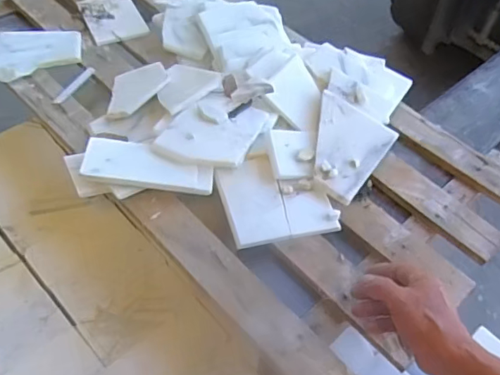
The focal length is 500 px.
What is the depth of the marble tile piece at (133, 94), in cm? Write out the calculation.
Opposite edges: (106, 113), (166, 71)
True size ≈ 10.7 cm
Apparent size = √((166 - 106)² + (113 - 71)²) = 73 px
Distance = focal length · true size / apparent size = 500 · 10.7 / 73 = 73.3 cm
